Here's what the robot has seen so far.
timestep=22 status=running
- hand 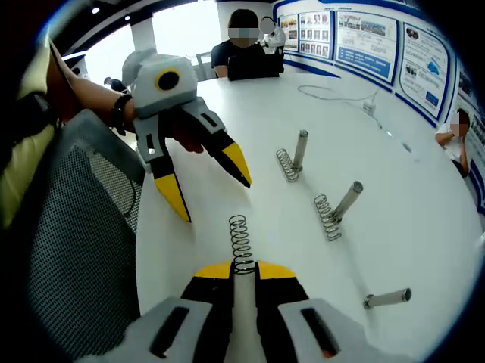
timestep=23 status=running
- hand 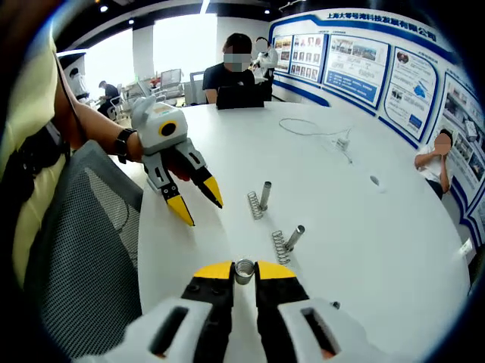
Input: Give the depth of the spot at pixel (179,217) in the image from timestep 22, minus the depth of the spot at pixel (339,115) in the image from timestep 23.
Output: -25.4 inches
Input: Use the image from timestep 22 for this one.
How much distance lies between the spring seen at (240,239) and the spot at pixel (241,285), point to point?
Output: 1.8 inches
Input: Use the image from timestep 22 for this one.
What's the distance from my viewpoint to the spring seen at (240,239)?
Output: 6.0 inches
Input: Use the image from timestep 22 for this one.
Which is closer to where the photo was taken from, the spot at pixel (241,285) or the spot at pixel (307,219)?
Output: the spot at pixel (241,285)
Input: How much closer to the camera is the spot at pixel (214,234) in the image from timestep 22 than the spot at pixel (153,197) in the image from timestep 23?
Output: 4.7 inches
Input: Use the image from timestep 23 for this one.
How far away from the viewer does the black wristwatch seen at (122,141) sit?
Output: 8.5 inches
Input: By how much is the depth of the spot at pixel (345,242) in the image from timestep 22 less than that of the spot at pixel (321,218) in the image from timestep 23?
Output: 5.0 inches
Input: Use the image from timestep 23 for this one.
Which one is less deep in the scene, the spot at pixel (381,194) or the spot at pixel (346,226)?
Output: the spot at pixel (346,226)
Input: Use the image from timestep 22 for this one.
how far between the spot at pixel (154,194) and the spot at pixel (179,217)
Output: 2.3 inches
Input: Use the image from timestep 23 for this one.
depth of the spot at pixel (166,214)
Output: 10.0 inches
